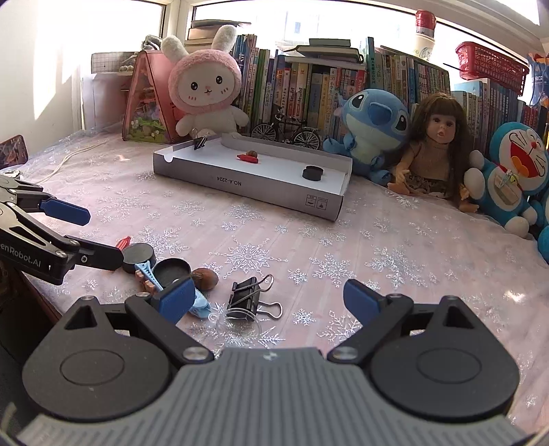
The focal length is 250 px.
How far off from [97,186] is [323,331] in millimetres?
375

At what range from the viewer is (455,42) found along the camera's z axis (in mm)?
464

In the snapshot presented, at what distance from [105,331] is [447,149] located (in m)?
0.572

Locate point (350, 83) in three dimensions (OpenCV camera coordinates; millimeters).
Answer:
(195, -330, 543)

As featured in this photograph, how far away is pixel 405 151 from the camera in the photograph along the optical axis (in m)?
0.463

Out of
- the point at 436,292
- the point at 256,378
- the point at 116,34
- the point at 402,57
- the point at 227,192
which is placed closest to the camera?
the point at 256,378

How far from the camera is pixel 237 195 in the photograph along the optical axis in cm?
34.9

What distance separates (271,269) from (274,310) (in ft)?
0.157

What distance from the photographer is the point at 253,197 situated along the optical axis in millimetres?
342

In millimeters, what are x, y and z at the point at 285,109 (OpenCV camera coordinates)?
(37, -281, 624)

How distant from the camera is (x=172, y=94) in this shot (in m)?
0.494

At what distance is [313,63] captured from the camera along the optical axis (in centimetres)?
55.0

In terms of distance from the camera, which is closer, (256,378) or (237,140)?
(256,378)

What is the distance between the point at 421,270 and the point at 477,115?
1.596 feet

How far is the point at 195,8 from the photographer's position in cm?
74.2

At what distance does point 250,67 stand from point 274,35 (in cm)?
30.3

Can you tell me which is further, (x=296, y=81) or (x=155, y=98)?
(x=296, y=81)

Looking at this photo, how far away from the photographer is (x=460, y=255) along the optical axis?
0.273 m

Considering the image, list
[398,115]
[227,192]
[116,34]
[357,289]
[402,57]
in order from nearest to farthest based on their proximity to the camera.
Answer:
[357,289]
[227,192]
[398,115]
[402,57]
[116,34]

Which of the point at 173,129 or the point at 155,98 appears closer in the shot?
the point at 155,98

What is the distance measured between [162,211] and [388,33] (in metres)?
0.778

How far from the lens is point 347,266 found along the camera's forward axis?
244 millimetres

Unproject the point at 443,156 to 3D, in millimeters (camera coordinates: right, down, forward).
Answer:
(352, -125, 427)
